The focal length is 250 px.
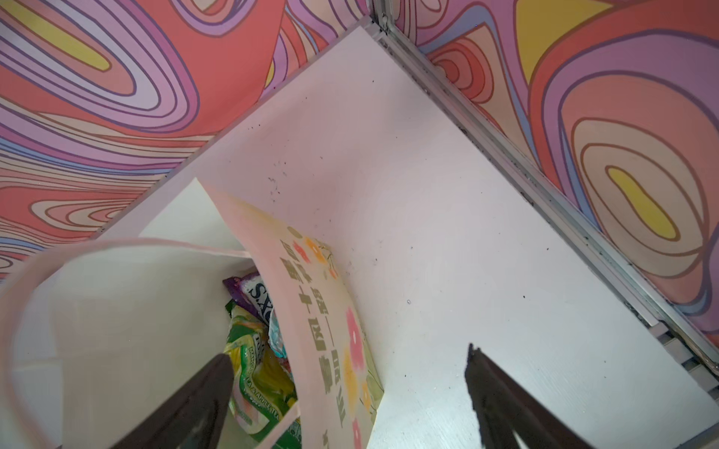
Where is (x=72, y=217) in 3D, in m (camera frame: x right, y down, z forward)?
(-0.579, -0.013, 0.534)

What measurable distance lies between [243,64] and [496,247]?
52.8 centimetres

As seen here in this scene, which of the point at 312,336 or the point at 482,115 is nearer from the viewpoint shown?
the point at 312,336

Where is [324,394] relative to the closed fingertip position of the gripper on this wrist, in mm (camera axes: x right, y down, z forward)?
(-10, 42, 50)

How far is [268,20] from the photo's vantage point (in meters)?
0.446

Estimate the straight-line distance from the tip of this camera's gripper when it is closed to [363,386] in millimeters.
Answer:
193

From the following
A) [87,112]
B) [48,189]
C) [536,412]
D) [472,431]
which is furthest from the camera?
[48,189]

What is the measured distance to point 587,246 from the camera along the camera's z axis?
351 mm

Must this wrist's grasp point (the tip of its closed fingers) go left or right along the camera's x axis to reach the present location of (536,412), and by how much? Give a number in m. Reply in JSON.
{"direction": "right", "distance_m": 0.049}

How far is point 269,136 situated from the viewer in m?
0.495

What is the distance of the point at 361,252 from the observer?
15.43 inches

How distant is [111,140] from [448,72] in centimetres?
63.1

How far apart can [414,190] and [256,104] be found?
38.6 cm

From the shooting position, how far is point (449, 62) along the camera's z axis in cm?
44.2

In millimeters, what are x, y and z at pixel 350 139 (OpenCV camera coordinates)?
(9, -139, 445)

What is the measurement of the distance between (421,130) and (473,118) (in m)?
0.096

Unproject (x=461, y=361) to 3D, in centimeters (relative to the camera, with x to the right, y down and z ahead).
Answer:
(15.1, 16.6, 32.4)

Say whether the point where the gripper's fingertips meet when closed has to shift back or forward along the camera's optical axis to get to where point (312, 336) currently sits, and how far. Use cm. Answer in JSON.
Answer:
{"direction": "forward", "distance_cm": 6.1}

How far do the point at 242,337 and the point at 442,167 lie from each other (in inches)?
13.54

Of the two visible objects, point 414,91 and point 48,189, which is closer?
point 414,91

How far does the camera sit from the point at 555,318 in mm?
309

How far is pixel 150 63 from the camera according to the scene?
40.9 centimetres

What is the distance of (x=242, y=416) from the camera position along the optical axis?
0.683ft

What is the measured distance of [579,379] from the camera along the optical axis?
290 mm

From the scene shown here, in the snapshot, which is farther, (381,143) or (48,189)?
(48,189)

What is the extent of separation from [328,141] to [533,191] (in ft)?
1.080

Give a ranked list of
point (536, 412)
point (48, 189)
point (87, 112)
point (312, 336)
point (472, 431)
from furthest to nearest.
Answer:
point (48, 189) → point (87, 112) → point (472, 431) → point (312, 336) → point (536, 412)
